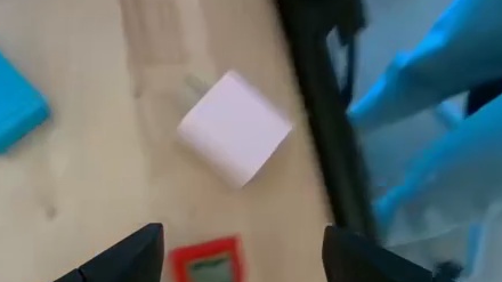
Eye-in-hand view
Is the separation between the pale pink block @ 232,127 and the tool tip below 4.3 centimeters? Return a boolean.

False

